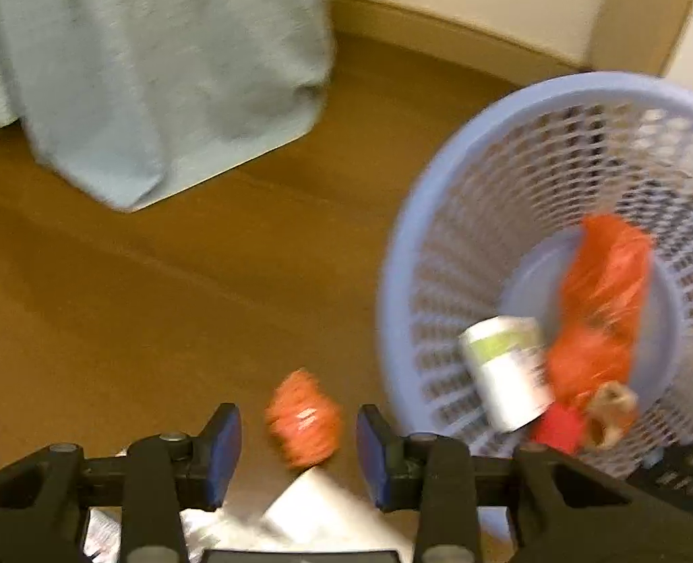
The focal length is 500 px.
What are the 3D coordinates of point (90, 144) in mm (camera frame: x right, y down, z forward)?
(-258, -144, 452)

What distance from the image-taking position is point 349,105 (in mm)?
608

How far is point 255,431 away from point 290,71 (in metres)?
0.36

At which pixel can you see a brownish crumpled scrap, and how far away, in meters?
(612, 403), 0.298 meters

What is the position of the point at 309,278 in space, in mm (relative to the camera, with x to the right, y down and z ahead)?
(-32, -2, 432)

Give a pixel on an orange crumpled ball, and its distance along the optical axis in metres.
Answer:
(303,425), 0.336 metres

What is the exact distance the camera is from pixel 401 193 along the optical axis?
50.9cm

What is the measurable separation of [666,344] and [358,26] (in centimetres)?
66.0

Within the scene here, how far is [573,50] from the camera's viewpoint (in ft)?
2.09

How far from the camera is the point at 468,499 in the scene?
0.08 meters

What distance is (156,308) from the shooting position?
0.40 meters

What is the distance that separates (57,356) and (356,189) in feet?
1.07

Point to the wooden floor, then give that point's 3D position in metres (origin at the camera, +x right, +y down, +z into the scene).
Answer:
[79,303], at (-0.236, 0.016, 0.400)

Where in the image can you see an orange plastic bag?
(601, 303)

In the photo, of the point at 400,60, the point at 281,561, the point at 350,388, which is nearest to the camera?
the point at 281,561

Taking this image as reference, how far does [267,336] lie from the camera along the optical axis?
15.45 inches

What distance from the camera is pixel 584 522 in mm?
67

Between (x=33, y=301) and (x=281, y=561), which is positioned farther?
(x=33, y=301)

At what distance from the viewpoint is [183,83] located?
43.5 cm

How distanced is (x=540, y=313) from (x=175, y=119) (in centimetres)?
37.0

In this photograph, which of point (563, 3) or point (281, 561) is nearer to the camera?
point (281, 561)
